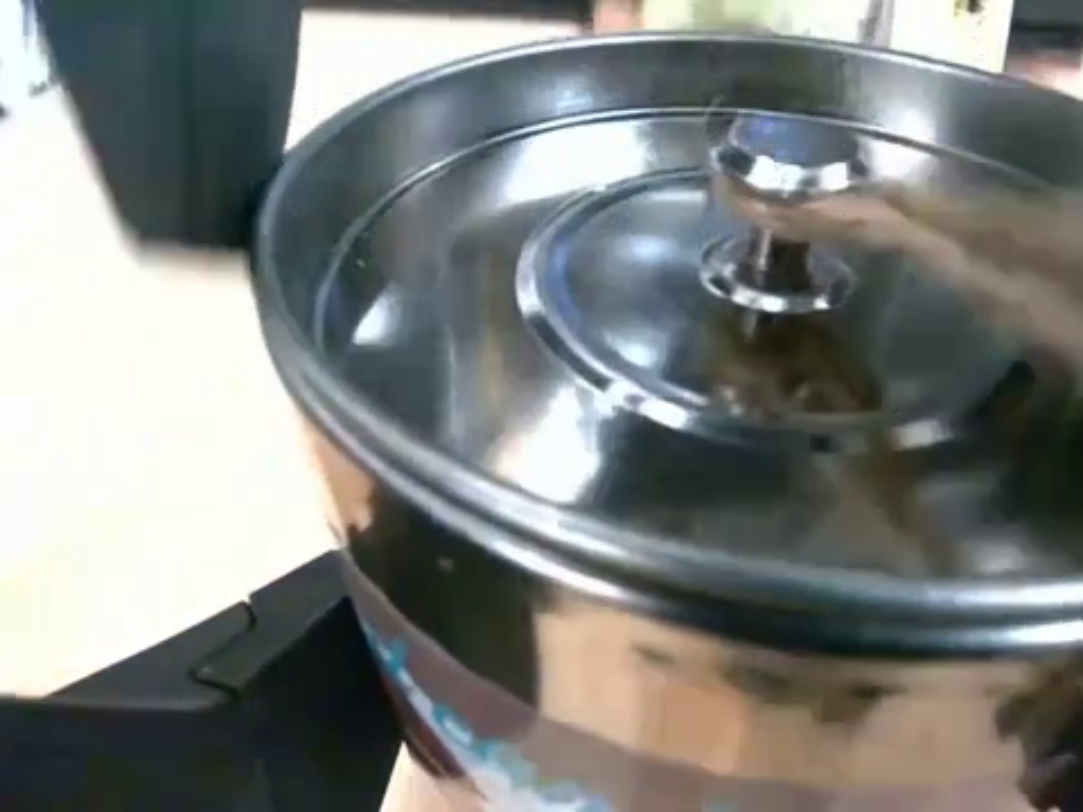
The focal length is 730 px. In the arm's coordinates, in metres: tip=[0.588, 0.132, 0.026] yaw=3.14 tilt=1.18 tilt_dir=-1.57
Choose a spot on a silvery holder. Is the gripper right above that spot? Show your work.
Silvery holder: at (765, 429)
Where the gripper would land: (716, 532)
Gap right in the picture ≈ 0.003 m
Gap up in the picture ≈ -0.007 m, ignoring height (the point only appears above the landing spot because of the viewpoint)
Picture right, in the arm's axes = (cos(yaw), sin(yaw)) = (cos(3.14), sin(3.14)) = (-1.000, 0.002)
Picture up, in the arm's axes = (-sin(yaw), cos(yaw)) = (-0.002, -1.000)
Move = gap right × picture right + gap up × picture up = 0.003 × (-1.000, 0.002) + (-0.007) × (-0.002, -1.000) = (-0.003, 0.007) m
New position = tip + move = (0.588, 0.132) + (-0.003, 0.007) = (0.585, 0.139) m
Distance to move = √((-0.003)² + 0.007²) = 0.008 m
Lined up (within 0.02 m)? 0.008 < 0.02, so yes
